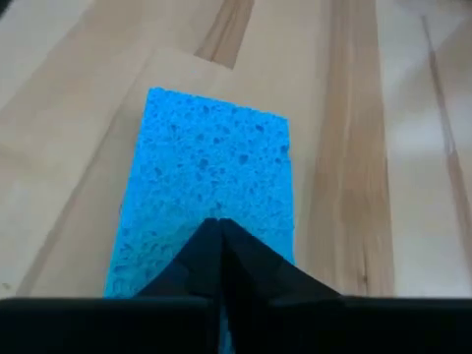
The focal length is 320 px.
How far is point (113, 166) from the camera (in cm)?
13.0
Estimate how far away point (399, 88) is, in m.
0.196
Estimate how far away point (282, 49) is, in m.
0.192
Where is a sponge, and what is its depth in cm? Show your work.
Position in the image: (208, 168)
Endpoints: (125, 191), (293, 224)
Size in pixels = sqrt((293 - 125)^2 + (224 - 191)^2) = 171 px
Physical size: about 6.3 cm
Depth = focal length * physical size / size in pixels = 320 * 6.3 / 171 = 11.8 cm
